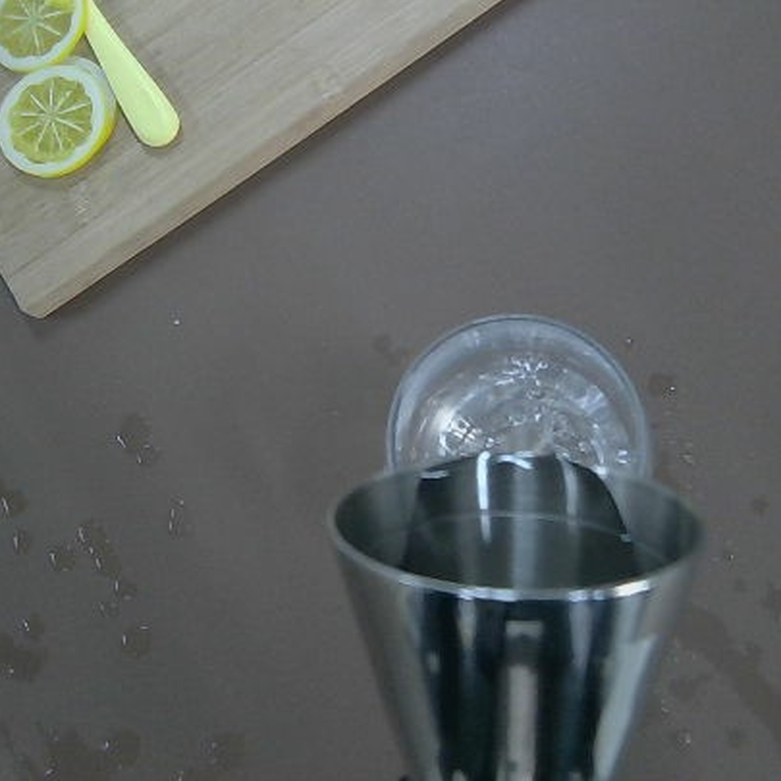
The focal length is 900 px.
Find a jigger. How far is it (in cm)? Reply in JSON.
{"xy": [488, 685], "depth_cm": 20.1}
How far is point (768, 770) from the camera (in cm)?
36.9
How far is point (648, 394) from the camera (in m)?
0.408
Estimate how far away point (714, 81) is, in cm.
43.4
